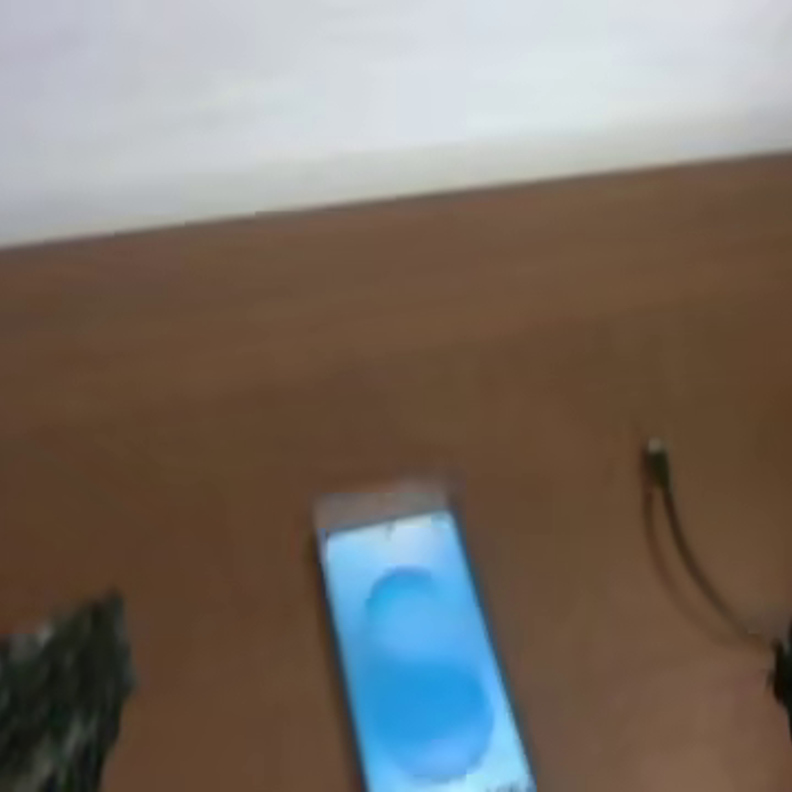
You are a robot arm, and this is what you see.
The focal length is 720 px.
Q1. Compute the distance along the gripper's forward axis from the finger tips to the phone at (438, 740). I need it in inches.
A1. Along the gripper's pointing direction, the phone at (438, 740) lies ahead of the fingertips by 6.2 in.

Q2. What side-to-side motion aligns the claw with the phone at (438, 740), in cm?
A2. Centering the tool tip on the phone at (438, 740) calls for a sideways translation of 1.3 cm to the left.

